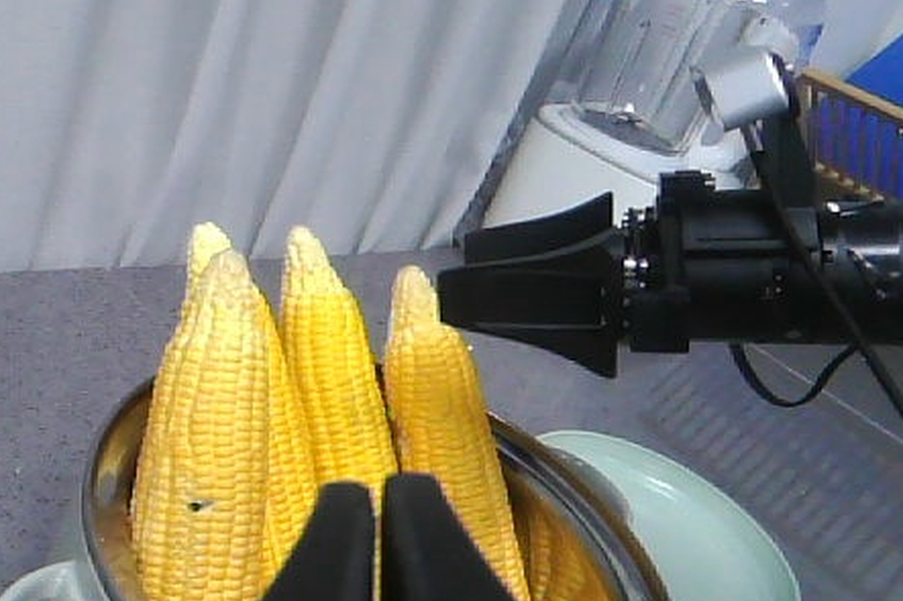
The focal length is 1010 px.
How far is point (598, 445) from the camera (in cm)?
76.7
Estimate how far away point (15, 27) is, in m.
0.62
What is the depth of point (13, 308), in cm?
69.9
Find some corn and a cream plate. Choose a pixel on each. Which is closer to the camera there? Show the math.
Corn: pixel (431, 377), depth ≈ 43.8 cm
Cream plate: pixel (734, 591), depth ≈ 68.6 cm
Comparison: 43.8 < 68.6
Closer to the camera: corn
